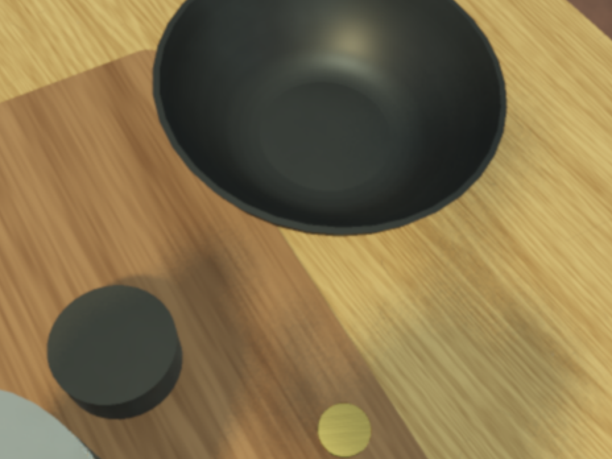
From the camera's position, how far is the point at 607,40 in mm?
409

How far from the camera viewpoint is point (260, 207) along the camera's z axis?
313mm

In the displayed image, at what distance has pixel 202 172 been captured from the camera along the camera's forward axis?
11.78 inches

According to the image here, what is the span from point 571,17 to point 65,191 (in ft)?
0.987

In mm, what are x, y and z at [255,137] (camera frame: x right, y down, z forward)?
(-25, -45, 353)

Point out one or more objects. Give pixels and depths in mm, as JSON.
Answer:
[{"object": "bowl", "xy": [329, 92], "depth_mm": 369}, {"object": "coin", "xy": [344, 430], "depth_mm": 290}, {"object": "cap", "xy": [115, 351], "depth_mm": 277}]

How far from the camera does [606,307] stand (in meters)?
0.328

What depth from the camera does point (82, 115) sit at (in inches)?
14.08

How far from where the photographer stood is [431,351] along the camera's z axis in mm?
313

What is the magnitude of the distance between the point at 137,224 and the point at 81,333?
6.7 centimetres

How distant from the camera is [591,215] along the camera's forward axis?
0.352m

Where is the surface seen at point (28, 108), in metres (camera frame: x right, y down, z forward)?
(-0.135, -0.059, 0.357)

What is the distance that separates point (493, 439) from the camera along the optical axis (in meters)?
0.296

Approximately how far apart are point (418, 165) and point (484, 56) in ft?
0.197

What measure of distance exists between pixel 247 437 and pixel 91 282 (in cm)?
9.7
